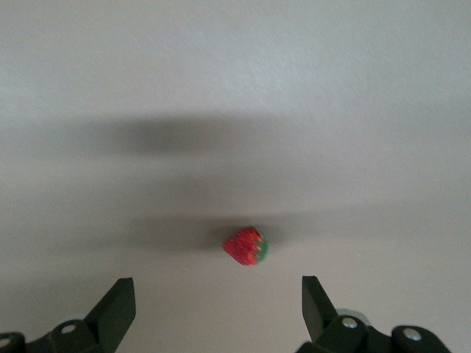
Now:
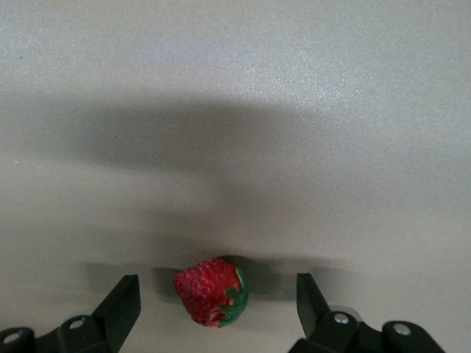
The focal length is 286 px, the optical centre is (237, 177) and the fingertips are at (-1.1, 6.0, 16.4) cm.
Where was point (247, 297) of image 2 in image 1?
[268, 244]
